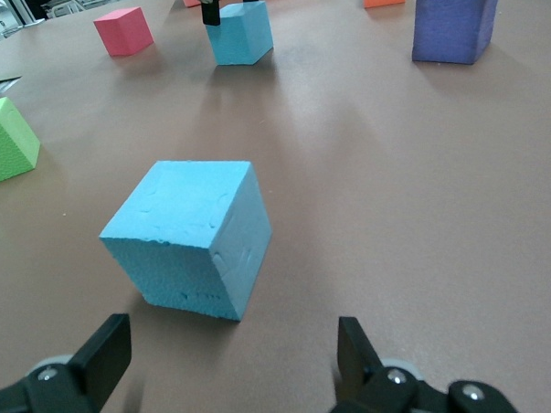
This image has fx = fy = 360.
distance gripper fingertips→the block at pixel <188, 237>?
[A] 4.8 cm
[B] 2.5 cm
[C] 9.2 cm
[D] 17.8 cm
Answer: A
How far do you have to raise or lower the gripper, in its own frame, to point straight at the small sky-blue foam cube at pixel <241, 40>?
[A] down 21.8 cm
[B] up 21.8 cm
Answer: B
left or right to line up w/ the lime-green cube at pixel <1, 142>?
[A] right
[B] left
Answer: B
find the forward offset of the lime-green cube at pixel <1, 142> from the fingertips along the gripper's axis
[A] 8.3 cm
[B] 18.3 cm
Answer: B
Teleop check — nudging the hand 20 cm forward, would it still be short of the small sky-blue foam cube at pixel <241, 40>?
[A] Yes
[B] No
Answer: A
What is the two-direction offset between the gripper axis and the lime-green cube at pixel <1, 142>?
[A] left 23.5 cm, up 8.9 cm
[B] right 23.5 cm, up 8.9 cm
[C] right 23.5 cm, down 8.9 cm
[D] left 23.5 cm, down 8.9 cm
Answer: A
